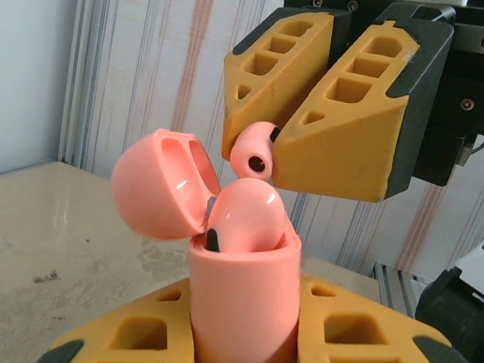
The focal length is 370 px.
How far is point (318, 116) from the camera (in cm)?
9.9
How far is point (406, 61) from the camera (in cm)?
10.5
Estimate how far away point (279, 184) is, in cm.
10.2
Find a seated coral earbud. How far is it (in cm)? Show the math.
Location: (248, 219)
Opposite edges: (209, 215), (286, 215)
Size in pixels = 286 - 209 = 77 px
Physical size ≈ 1.5 cm
Depth = focal length * physical size / size in pixels = 370 * 1.5 / 77 = 7.2 cm
